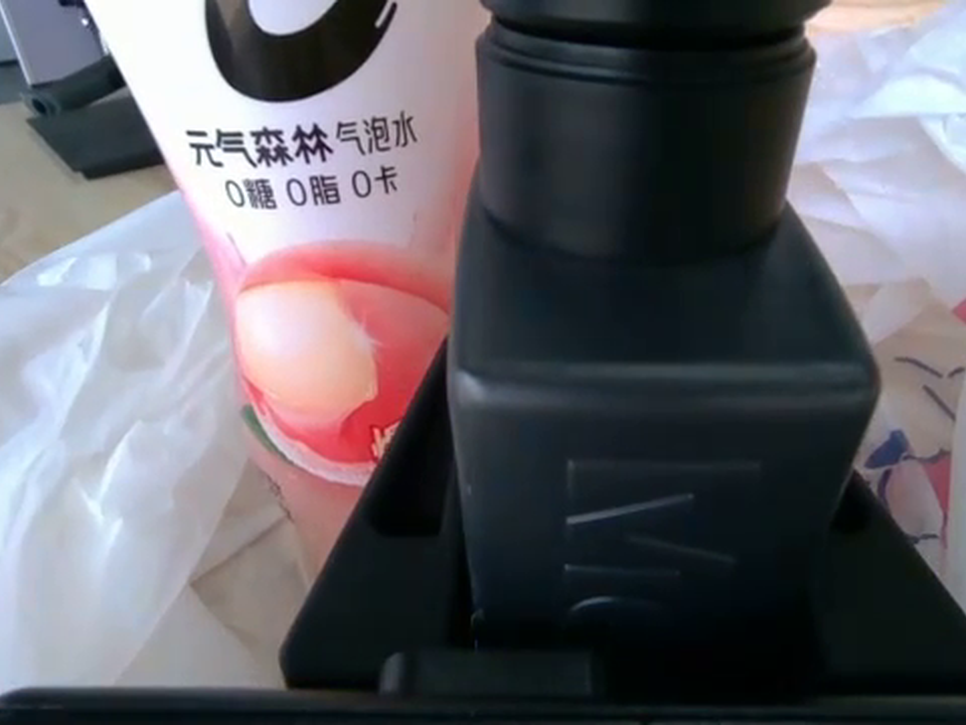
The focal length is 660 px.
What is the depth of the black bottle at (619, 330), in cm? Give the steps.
True size ≈ 3.8 cm
Opposite edges: (453, 330), (860, 330)
Size in pixels = 860 - 453 = 407 px
Distance from the camera = focal length * true size / size in pixels = 660 * 3.8 / 407 = 6.2 cm
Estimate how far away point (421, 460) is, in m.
0.089
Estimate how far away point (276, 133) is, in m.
0.094
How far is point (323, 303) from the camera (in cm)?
11.0
